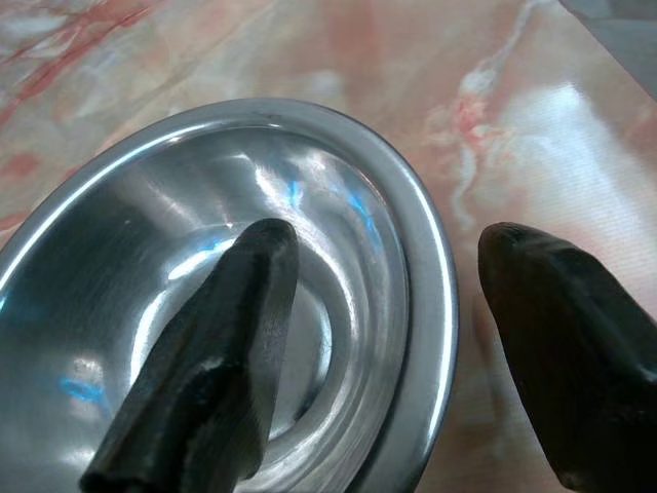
The camera is separated from pixel (340, 74) by 7.1 inches.
Measured from the camera, pixel (95, 163) is 4.9 inches away.
The picture puts pixel (125, 49) at a depth of 9.8 inches.
Seen from the camera, pixel (442, 346) lies at a depth of 2.8 inches.
Measured from the camera, pixel (610, 149) is 5.0 inches away.
Looking through the camera, pixel (124, 352) is about 5.2 inches away.
